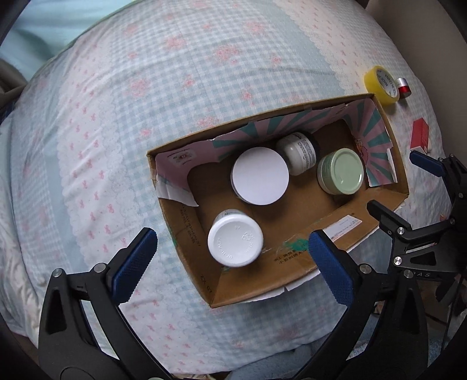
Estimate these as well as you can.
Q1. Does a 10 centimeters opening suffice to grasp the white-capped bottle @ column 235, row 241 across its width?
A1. Yes.

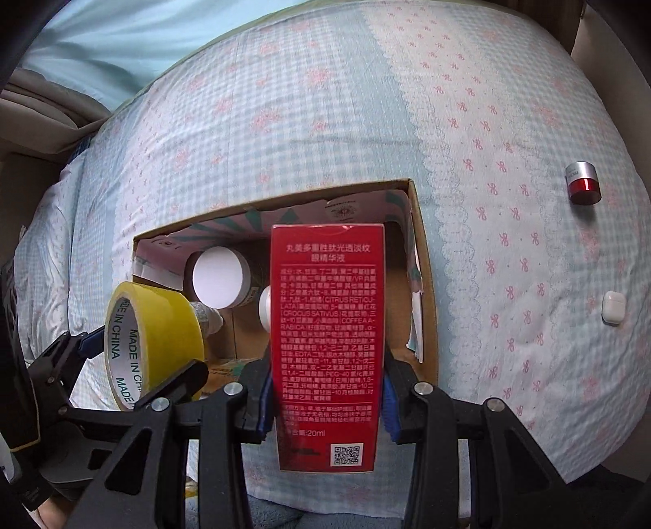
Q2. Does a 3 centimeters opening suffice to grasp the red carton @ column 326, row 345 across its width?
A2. No.

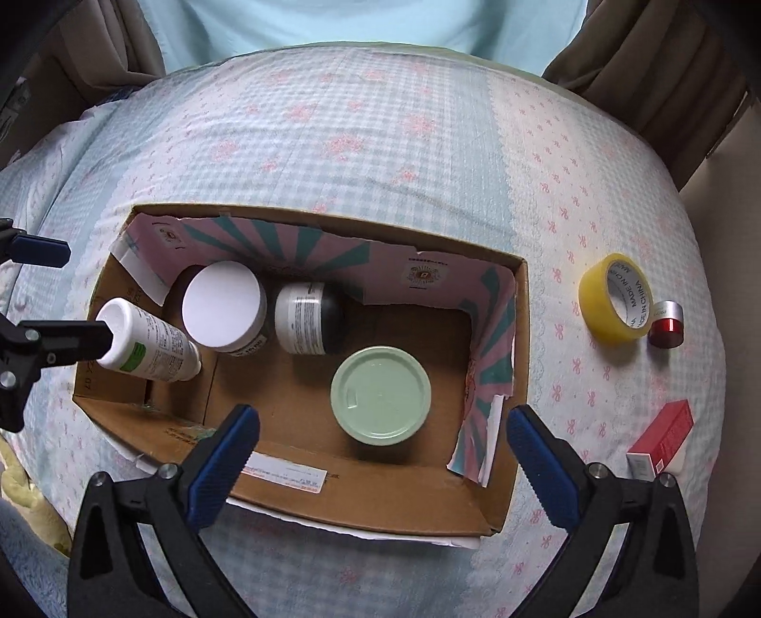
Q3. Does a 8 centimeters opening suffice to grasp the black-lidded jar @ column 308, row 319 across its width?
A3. Yes.

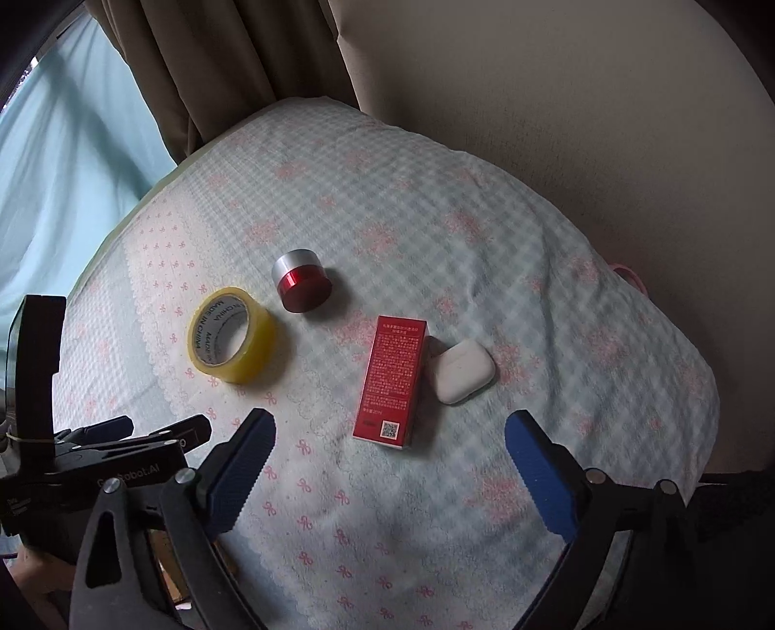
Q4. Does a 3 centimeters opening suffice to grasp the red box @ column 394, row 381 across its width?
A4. No.

